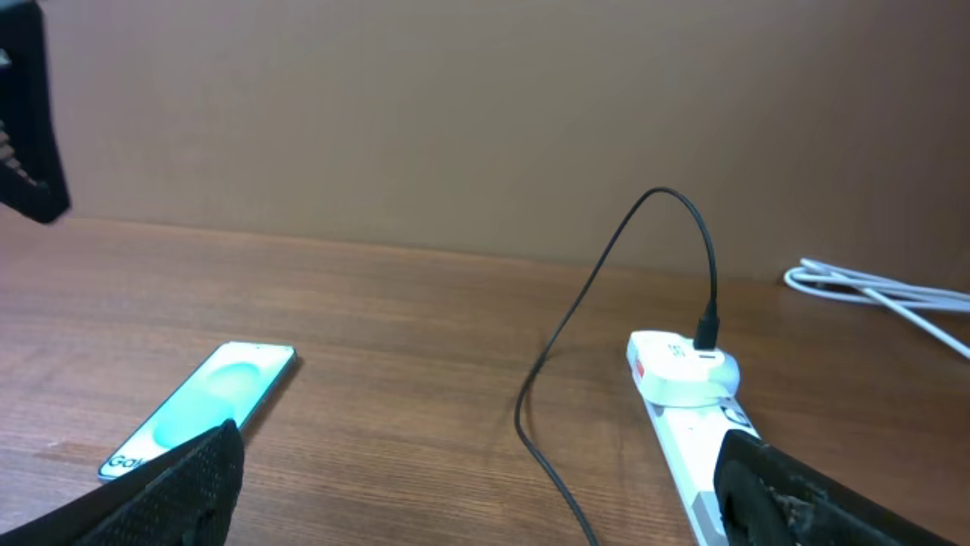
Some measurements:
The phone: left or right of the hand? The phone? left.
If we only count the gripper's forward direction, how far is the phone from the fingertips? Close to 22.1 centimeters.
